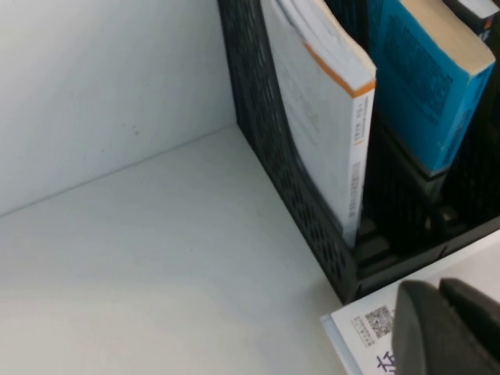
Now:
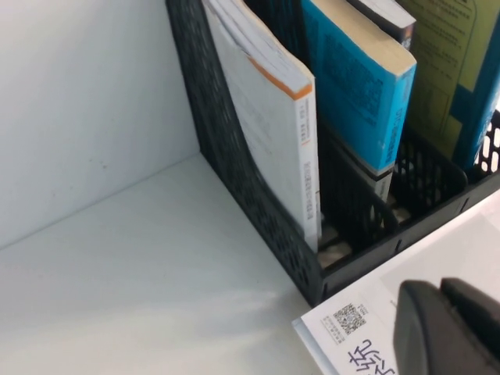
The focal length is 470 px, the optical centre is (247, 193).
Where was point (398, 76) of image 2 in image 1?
[473, 76]
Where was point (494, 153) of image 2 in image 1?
out of view
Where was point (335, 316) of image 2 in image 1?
[367, 317]
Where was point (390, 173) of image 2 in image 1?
[444, 174]
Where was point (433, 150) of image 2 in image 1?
[494, 149]
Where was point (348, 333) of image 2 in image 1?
[378, 336]
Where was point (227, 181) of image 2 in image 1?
[263, 159]
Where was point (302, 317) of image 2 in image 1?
[332, 314]
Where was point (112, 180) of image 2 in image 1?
[144, 147]
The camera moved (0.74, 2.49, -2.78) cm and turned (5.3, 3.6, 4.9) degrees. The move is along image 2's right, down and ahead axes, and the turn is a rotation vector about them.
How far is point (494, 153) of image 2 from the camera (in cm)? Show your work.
In image 1: out of view, so can't triangulate
Depth by eye ~ 49.2 cm
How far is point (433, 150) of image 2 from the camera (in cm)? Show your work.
In image 1: (494, 149)
Lens distortion: small
With the camera's turn undone = (494, 149) rotated by (-5.3, -3.6, -4.9) degrees = (453, 174)
Parallax in y = 174 - 150 = 24 px
Pixels from centre = 174 - 193 = -19 px
Depth = (focal length * move down - pixels from centre * move ahead) / parallax = (470 * 2.49 - (-19) * (-2.78)) / 24 = (1170.3 - 52.82) / 24 = 1117.48 / 24 = 46.6 cm
